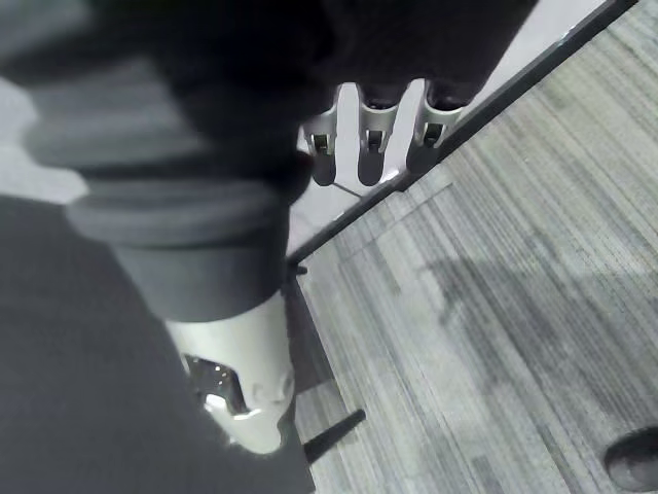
In this image, the depth of pixel column 414, row 185 is roughly twenty-seven inches.
Relative to the camera, pixel column 434, row 102 sits at a depth of four inches.
From the lens, pixel column 156, row 152 is about two inches away.
Looking at pixel column 235, row 433 and pixel column 547, row 272, what sits nearer the lens is pixel column 235, row 433.
Measured from the camera, the closer of pixel column 378, row 288 and pixel column 585, row 354 is pixel column 585, row 354.
From pixel column 378, row 288 to pixel column 434, row 102 it is twenty-four inches.
